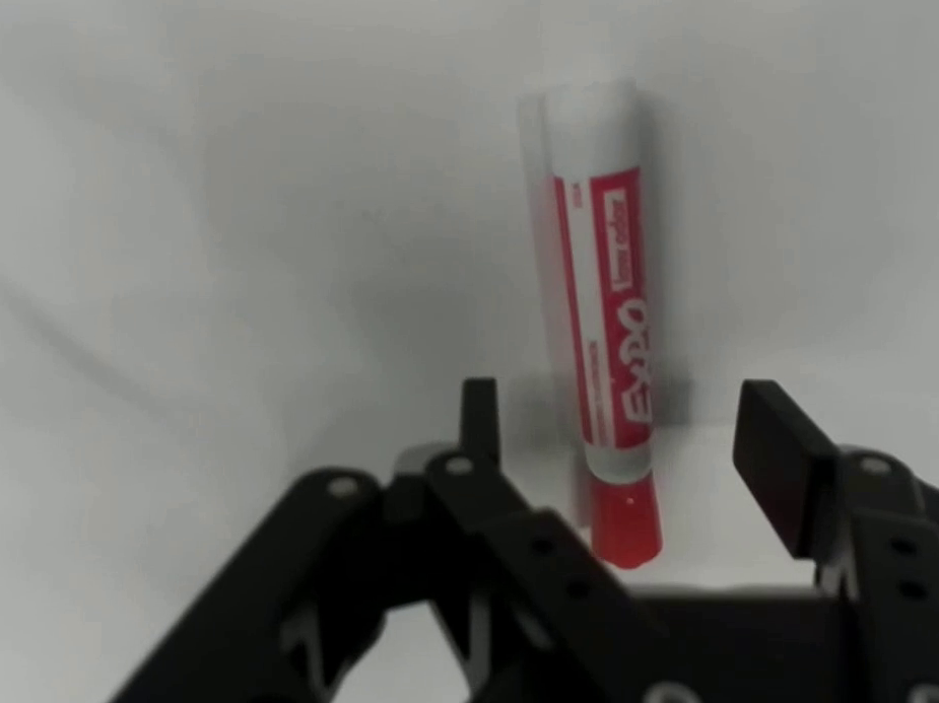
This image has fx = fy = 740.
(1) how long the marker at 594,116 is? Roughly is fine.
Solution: Best guess, 0.12m.
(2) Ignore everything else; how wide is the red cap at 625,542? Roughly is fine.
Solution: 0.02m or so.
